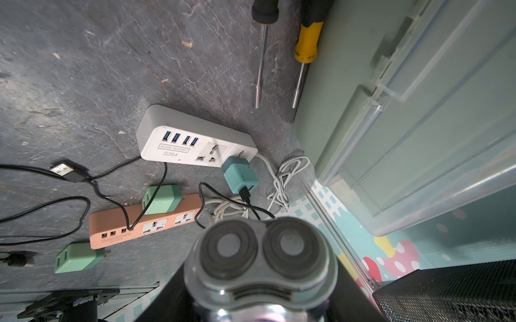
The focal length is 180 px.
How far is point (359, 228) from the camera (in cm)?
68.3
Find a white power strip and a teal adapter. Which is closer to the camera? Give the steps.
White power strip: at (195, 139), depth ~ 20.8 cm
Teal adapter: at (240, 175), depth ~ 24.9 cm
Compare the depths: 20.8 < 24.9
Answer: white power strip
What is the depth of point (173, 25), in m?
0.147
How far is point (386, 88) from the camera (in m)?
0.145
